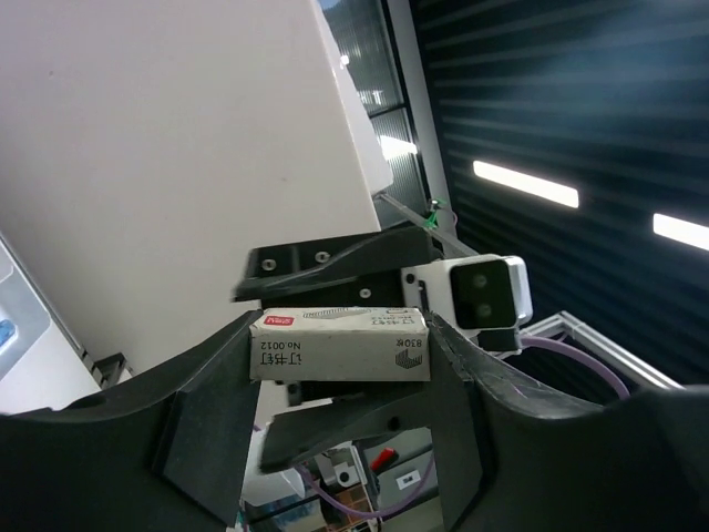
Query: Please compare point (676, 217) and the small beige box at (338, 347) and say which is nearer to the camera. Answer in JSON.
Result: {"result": "small beige box at (338, 347)"}
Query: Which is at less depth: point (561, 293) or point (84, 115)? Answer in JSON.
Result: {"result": "point (84, 115)"}
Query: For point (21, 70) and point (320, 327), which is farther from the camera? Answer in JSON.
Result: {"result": "point (21, 70)"}
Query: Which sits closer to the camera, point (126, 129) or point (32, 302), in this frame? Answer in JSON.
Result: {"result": "point (32, 302)"}
